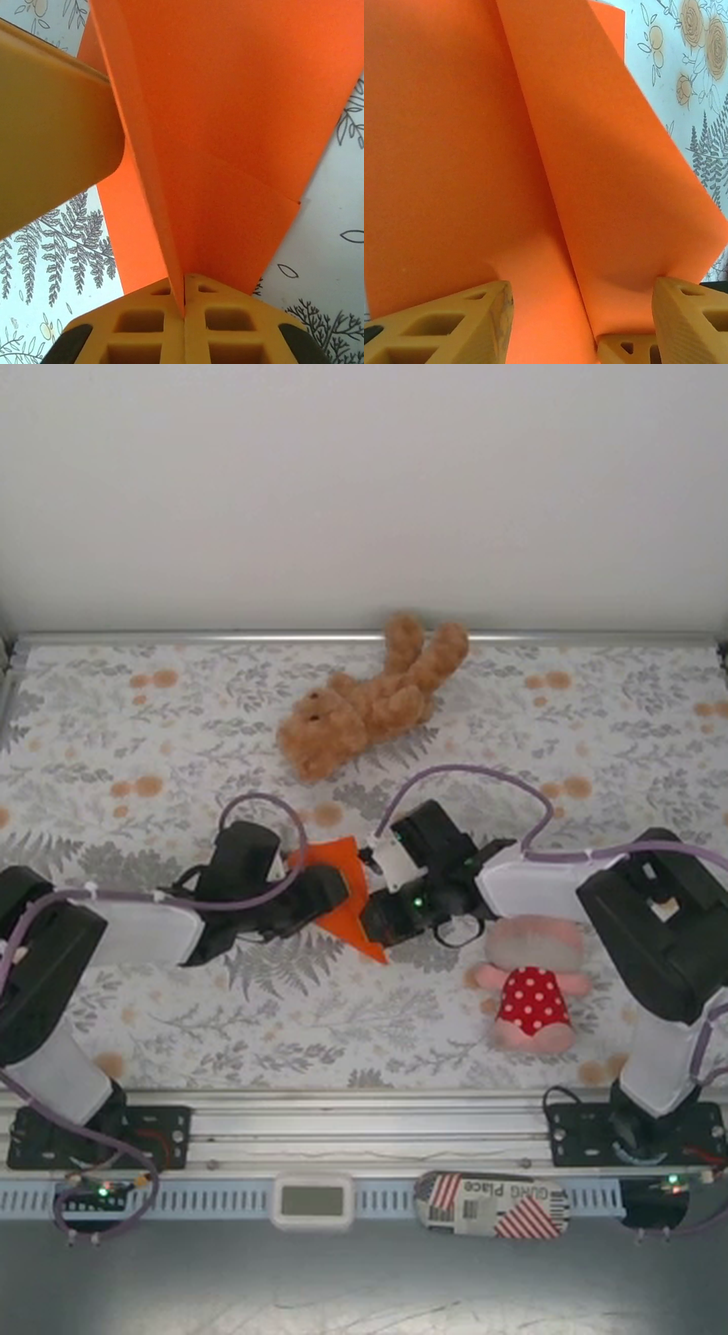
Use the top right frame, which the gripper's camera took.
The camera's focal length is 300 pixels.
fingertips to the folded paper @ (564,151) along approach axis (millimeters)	8
